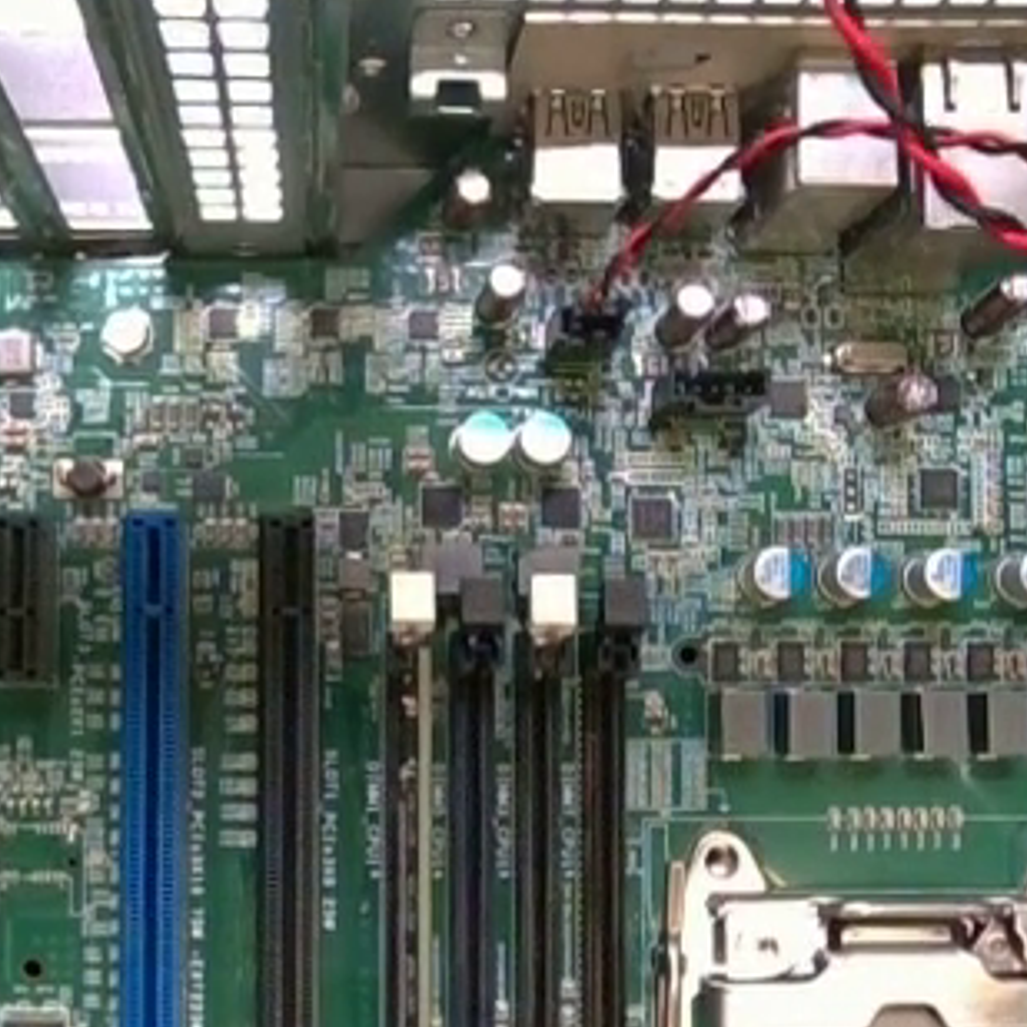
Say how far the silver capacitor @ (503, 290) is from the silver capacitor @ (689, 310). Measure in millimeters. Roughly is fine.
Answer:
around 28 millimeters
